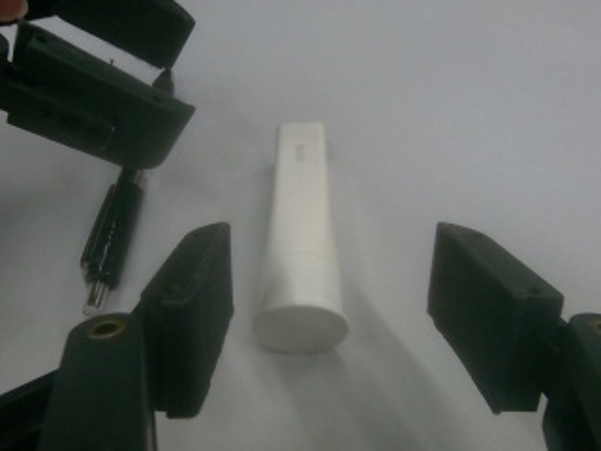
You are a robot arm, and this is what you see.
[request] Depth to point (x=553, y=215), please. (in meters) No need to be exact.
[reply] 0.16 meters
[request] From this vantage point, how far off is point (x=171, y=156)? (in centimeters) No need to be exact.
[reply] 19 centimeters
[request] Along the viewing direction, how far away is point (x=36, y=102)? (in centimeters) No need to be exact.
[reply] 9 centimeters
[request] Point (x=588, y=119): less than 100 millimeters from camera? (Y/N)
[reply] N
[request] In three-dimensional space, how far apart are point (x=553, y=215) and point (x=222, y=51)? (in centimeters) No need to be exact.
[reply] 20 centimeters
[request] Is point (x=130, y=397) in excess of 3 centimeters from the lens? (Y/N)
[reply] Y
